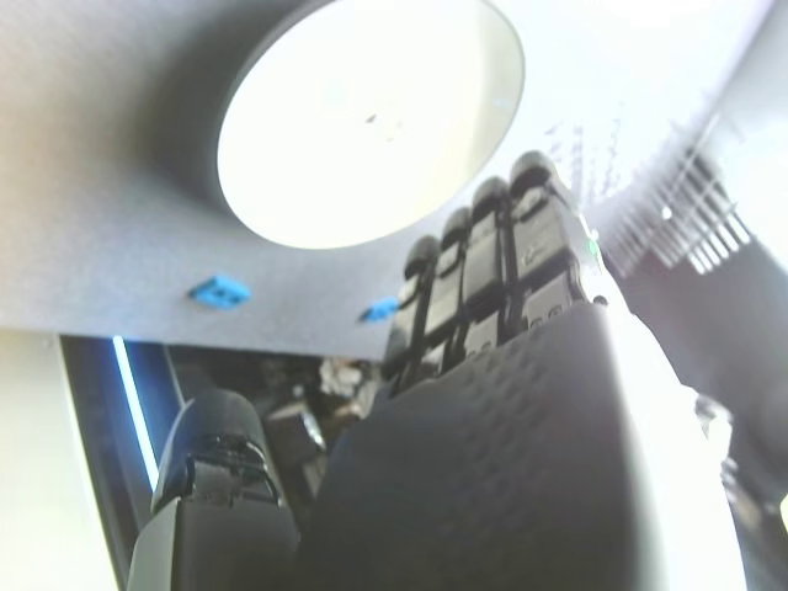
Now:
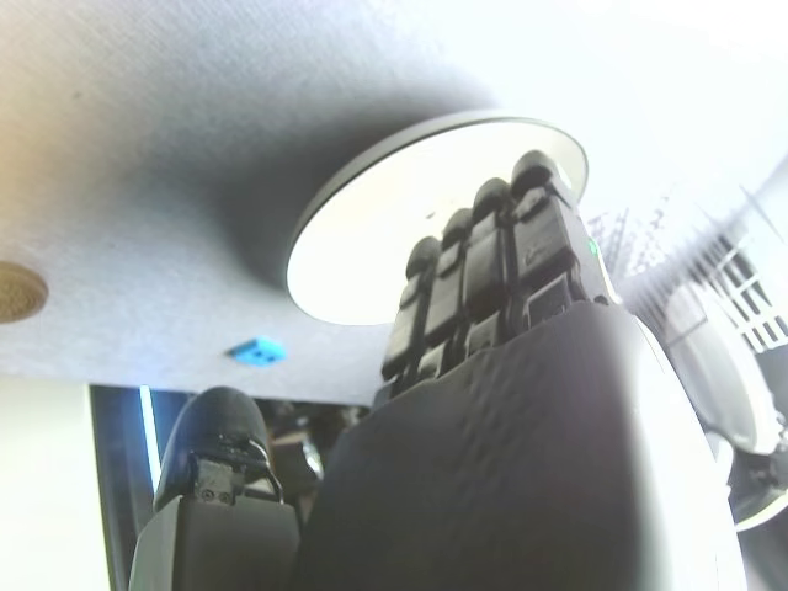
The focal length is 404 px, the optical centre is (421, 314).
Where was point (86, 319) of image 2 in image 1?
[28, 254]
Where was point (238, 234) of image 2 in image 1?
[167, 147]
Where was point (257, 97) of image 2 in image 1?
out of view
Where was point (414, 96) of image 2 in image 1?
out of view
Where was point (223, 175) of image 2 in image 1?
[136, 72]
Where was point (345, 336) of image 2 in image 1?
[310, 274]
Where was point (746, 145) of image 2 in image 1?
[700, 41]
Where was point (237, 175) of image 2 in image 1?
[151, 72]
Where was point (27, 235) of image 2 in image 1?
out of view
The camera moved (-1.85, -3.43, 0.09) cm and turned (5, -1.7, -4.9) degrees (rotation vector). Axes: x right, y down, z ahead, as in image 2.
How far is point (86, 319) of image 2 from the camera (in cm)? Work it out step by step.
In image 1: (28, 254)
Lens distortion: too large to triangulate
Depth by eye ~ 22.3 cm
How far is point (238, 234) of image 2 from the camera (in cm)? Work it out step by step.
In image 1: (167, 147)
Lens distortion: small
Corrected for the turn = (167, 147) rotated by (-5, 1.7, 4.9) degrees = (204, 170)
Shift in y = 170 - 234 = -64 px
Pixels from centre = 170 - 314 = -144 px
Depth = (focal length * move down - pixels from centre * move ahead) / shift = (404 * (-3.43) - (-144) * 0.09) / (-64) = (-1385.72 - (-12.96)) / (-64) = -1372.76 / (-64) = 21.4 cm
